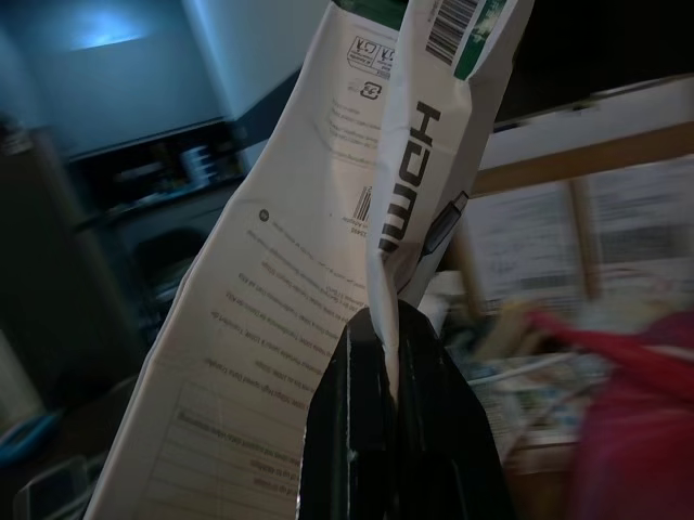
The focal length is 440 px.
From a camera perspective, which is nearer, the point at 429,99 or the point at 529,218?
the point at 429,99

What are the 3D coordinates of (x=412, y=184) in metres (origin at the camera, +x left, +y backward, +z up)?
(-0.013, -0.088, 0.014)

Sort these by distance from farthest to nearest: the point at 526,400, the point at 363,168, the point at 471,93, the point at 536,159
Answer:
the point at 536,159, the point at 526,400, the point at 363,168, the point at 471,93

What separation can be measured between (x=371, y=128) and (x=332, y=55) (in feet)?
0.09

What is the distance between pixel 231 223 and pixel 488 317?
365 millimetres

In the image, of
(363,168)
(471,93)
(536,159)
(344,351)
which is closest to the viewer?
(344,351)

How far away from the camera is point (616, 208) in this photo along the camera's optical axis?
0.36 metres

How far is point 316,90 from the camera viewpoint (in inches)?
5.54

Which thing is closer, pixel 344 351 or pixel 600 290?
pixel 344 351

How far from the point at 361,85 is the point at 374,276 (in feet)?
0.27

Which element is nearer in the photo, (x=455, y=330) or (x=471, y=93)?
(x=471, y=93)

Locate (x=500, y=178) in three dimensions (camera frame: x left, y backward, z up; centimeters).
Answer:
(-13.9, -40.1, 7.0)

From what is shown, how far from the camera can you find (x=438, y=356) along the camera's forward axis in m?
0.08

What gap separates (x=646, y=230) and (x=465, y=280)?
157mm

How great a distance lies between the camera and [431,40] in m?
0.10

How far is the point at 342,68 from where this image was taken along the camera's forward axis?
0.14 meters

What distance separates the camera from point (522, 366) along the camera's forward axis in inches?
10.90

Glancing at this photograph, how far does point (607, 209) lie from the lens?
36.7 centimetres

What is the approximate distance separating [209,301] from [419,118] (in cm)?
6.3

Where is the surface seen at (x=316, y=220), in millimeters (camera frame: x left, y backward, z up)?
(9, -127, 10)

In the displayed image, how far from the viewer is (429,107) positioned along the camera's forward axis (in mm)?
93

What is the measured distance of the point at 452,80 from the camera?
99mm

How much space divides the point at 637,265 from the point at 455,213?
327mm
